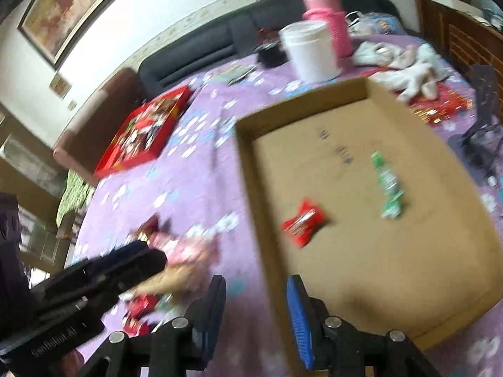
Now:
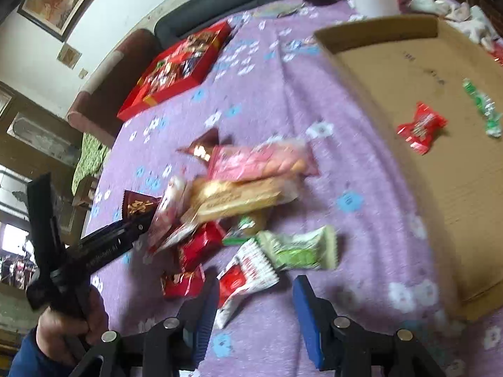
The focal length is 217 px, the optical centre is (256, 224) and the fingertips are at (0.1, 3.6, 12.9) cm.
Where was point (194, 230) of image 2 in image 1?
[136, 298]
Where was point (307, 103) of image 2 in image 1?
[224, 195]
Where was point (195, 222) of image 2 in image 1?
[136, 294]
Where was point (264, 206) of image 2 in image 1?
[175, 289]
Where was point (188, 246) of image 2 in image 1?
[134, 308]
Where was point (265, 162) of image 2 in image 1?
[180, 254]
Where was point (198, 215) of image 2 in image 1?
[137, 289]
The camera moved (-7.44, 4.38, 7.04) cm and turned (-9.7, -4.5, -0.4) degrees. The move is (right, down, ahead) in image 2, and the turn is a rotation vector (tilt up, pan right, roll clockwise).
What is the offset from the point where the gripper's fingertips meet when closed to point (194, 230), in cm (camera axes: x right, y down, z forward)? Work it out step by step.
Match in image 1: (136, 298)
Lens distortion: too large to triangulate
Depth ≈ 18.3 cm
Right of the camera ≈ -5.4 cm
Down from the camera ≈ 0.6 cm
Offset = (right, down, depth) - fingertips = (-5.4, 0.6, 18.3) - (0.1, 3.6, 12.9) = (-5.5, -3.0, 5.4) cm
Between the fingers? no
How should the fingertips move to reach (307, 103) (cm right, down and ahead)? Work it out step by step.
Match in image 1: (224, 195)
Lens distortion: too large to triangulate
Depth ≈ 19.5 cm
Right of the camera ≈ 5.3 cm
Down from the camera ≈ -12.5 cm
Offset = (right, down, depth) - fingertips = (5.3, -12.5, 19.5) - (0.1, 3.6, 12.9) = (5.2, -16.1, 6.6) cm
Between the fingers? no
